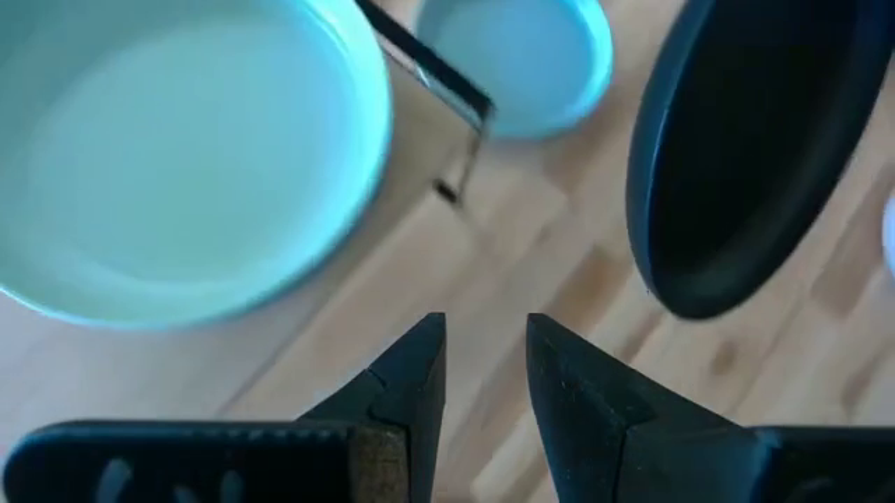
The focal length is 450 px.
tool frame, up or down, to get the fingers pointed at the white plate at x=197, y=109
up
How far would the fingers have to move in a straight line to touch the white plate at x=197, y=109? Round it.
20 cm
